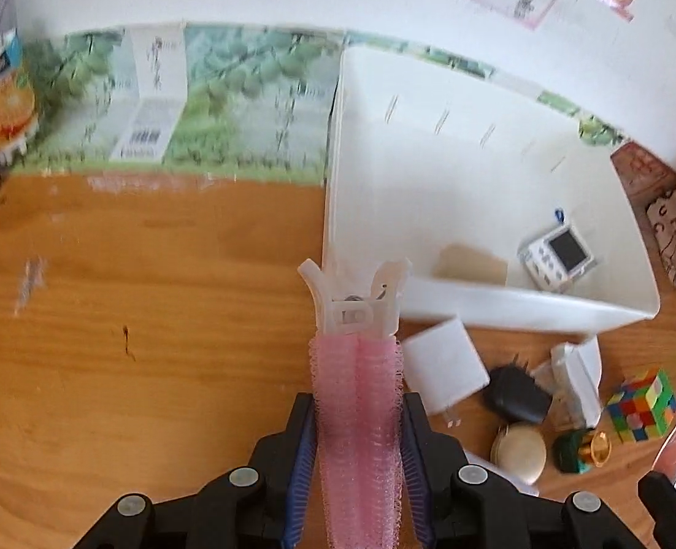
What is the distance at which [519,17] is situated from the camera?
10.27 inches

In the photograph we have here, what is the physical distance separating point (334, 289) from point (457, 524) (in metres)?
0.070

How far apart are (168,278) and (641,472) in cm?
51.6

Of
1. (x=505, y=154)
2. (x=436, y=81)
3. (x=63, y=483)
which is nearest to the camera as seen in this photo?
(x=63, y=483)

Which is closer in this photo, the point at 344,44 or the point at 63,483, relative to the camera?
the point at 63,483

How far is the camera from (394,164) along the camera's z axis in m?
0.365

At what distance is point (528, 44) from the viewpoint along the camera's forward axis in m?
0.285

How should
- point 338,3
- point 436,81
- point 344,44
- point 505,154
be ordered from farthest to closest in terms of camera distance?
point 505,154 > point 436,81 > point 344,44 > point 338,3

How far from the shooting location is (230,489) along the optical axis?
0.071 meters

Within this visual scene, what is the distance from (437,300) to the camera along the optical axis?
0.797 ft

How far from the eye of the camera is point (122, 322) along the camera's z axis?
0.250 m

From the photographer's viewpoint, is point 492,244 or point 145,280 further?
point 492,244

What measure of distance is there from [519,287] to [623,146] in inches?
11.15

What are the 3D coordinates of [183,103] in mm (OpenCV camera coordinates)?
(-166, -186, 353)

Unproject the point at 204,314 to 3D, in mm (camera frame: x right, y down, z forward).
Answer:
(-99, 29, 266)

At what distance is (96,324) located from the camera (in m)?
0.244

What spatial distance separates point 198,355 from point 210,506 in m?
0.202

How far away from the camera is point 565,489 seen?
0.836ft

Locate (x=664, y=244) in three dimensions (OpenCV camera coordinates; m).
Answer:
(0.510, -0.062, 0.427)

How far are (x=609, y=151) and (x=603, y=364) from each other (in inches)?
11.02

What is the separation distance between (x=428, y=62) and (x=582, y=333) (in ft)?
1.010

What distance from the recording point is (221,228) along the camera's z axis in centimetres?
30.0
